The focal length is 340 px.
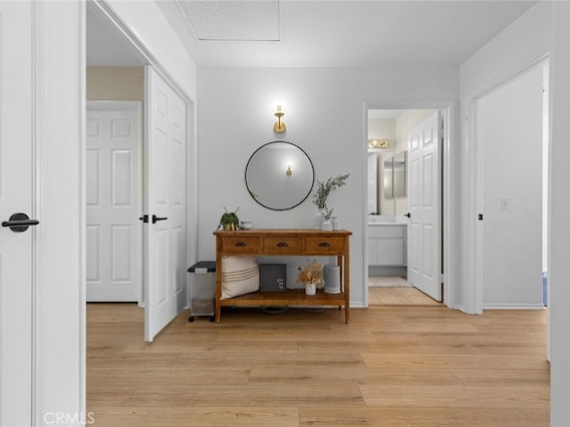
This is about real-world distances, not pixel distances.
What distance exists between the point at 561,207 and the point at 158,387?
2.00 m

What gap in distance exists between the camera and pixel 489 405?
1752mm

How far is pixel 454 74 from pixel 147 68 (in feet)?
9.65

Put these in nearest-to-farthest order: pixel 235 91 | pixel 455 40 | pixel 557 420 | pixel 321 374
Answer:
1. pixel 557 420
2. pixel 321 374
3. pixel 455 40
4. pixel 235 91

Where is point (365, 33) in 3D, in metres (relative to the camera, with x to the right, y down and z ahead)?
(0.66, -1.48, 2.83)

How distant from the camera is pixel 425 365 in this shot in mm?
2193

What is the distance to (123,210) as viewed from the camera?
3.64 m

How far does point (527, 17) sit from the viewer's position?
100 inches

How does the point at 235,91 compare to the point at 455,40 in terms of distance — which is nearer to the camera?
the point at 455,40

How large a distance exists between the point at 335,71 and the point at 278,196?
141cm

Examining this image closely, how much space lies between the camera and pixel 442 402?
1.77m

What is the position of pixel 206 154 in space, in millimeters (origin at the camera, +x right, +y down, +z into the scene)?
(-810, -602, 3528)

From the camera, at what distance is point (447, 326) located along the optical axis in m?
2.95

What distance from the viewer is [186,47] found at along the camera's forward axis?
10.1 feet

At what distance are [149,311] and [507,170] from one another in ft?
11.6

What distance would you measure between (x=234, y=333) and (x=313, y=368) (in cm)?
87

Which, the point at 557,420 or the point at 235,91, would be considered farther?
the point at 235,91

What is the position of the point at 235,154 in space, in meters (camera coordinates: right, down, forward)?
(-0.51, -0.60, 3.54)

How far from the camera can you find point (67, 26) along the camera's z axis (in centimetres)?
144

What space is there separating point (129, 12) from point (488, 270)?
12.1ft

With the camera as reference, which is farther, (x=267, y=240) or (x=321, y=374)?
(x=267, y=240)

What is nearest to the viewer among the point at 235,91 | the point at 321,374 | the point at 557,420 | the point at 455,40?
the point at 557,420

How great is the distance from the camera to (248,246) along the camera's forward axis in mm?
3031
